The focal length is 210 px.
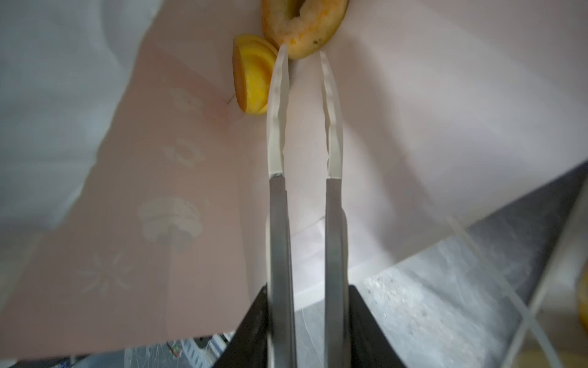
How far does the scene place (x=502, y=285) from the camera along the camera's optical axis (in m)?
0.148

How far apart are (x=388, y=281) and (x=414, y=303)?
24mm

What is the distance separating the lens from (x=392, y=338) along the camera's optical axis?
0.183m

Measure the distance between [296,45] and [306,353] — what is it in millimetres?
293

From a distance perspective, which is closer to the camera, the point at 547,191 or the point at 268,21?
the point at 547,191

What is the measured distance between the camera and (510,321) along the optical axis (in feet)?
0.477

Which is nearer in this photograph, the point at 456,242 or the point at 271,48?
the point at 456,242

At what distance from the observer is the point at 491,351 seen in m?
0.150

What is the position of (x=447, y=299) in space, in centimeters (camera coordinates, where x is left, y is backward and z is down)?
(-11.1, -16.4, 9.1)

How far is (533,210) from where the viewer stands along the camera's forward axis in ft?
0.463

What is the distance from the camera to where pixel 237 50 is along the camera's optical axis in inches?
7.24

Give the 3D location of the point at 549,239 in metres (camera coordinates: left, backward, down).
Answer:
(-0.161, -0.137, 0.039)

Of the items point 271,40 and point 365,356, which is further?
point 271,40

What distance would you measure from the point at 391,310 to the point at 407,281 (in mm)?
29

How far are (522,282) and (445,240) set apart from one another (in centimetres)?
5.0

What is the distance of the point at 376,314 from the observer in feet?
0.625

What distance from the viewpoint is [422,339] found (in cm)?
17.2

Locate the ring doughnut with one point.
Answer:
(317, 34)
